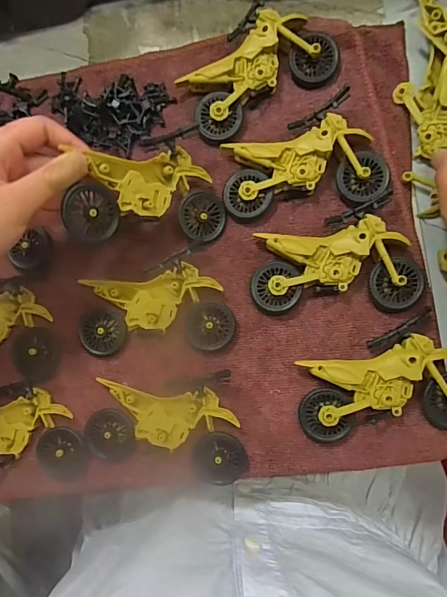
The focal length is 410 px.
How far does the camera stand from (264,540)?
269 mm

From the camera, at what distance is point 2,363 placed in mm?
311

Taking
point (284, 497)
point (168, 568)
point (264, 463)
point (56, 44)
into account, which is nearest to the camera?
point (168, 568)

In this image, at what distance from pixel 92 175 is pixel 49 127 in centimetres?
3.6

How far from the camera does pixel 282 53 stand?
33.1 centimetres

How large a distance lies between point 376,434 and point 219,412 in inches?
4.47

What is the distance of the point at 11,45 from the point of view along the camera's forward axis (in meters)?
0.36

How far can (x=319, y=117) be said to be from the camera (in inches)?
12.45

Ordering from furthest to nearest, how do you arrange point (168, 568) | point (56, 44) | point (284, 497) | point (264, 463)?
point (56, 44), point (284, 497), point (264, 463), point (168, 568)

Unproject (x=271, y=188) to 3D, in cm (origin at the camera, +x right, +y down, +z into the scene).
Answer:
(3.5, -8.0, 31.2)

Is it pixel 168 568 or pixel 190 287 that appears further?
pixel 190 287

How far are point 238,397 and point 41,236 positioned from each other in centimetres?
19.8

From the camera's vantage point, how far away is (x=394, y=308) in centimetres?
29.6

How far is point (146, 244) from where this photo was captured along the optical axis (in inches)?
12.77

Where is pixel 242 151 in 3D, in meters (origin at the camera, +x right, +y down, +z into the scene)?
(0.013, -0.106, 0.312)

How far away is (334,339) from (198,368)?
102 mm

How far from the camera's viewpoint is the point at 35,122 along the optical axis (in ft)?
0.82

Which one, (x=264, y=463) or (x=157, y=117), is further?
(x=157, y=117)

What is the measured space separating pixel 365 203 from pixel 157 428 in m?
0.22

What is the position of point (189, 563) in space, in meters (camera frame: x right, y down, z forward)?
(-0.021, 0.161, 0.233)

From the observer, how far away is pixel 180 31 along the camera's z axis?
357mm

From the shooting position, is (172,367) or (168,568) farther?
(172,367)

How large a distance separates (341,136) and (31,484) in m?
0.34
